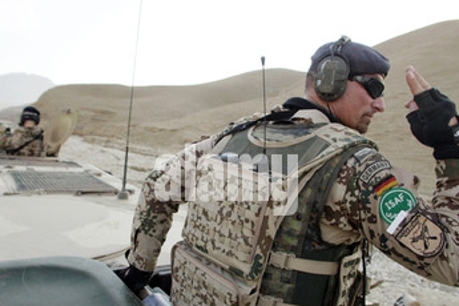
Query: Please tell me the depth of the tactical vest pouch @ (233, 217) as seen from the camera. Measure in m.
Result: 1.072 meters.
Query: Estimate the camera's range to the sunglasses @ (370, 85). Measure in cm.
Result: 125.5 centimeters.
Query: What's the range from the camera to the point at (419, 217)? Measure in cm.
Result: 97.9 centimeters.
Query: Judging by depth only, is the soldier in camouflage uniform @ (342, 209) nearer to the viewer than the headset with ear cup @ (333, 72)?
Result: Yes.
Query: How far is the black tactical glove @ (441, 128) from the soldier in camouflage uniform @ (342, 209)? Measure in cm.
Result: 32.6 centimeters.
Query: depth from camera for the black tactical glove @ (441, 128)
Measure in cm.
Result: 109.9 centimeters.
